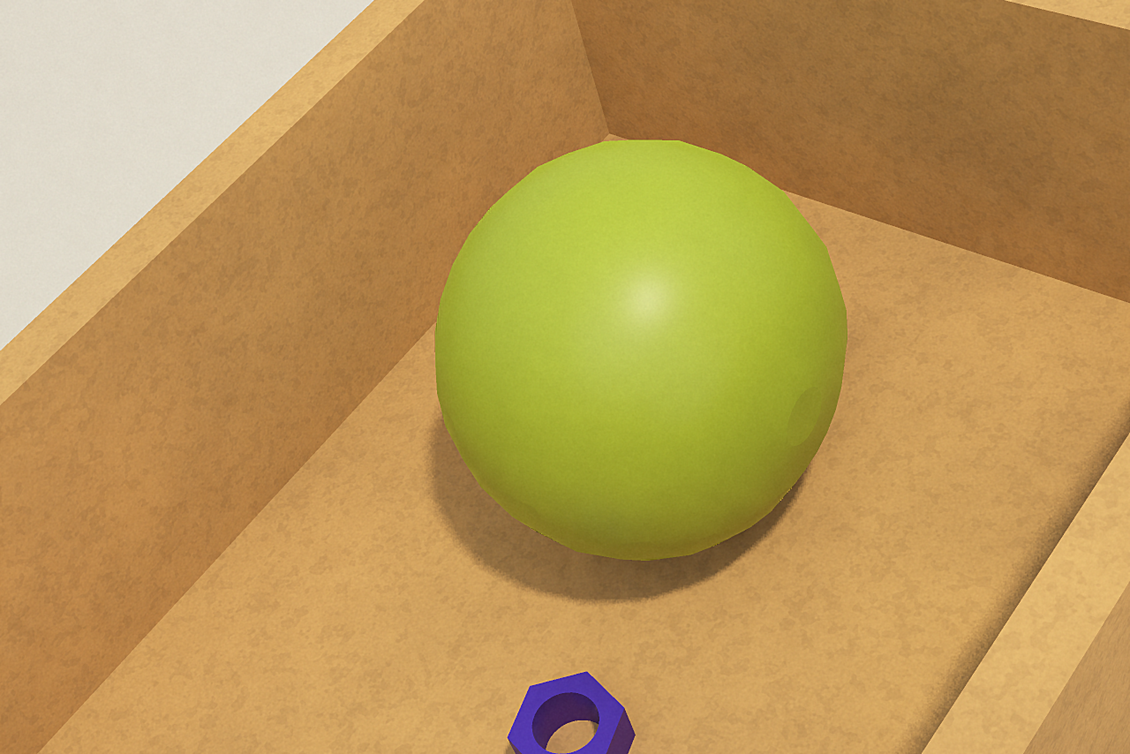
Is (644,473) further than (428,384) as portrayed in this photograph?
No

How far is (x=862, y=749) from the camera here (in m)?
0.31

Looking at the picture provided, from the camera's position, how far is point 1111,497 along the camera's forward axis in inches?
9.81

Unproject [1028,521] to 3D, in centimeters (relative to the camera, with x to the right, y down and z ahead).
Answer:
(8.9, 2.8, 33.5)

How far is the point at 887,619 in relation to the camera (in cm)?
32.9

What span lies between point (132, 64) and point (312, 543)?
0.668 feet

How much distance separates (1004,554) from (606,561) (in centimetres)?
7.8

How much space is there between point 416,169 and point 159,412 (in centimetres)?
8.0

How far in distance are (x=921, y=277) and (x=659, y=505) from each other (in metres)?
0.11

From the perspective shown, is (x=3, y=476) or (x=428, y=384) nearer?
(x=3, y=476)

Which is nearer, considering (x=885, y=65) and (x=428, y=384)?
(x=885, y=65)

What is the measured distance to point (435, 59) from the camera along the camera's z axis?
379mm

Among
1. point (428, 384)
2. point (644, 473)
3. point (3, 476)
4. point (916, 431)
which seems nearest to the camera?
point (644, 473)

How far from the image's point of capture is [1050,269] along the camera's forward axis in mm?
372

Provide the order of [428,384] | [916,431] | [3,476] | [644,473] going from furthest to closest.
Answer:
[428,384] > [916,431] > [3,476] > [644,473]

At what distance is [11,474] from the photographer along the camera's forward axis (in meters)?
0.33

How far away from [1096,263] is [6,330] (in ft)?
0.88

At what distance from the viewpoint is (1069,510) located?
1.098ft

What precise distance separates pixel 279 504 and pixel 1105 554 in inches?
7.74

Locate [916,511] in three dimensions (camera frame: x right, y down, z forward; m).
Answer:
(0.069, 0.026, 0.343)

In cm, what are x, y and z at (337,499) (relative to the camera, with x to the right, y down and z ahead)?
(-4.9, 2.7, 38.1)

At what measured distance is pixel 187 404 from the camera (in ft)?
1.17

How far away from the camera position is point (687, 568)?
347mm
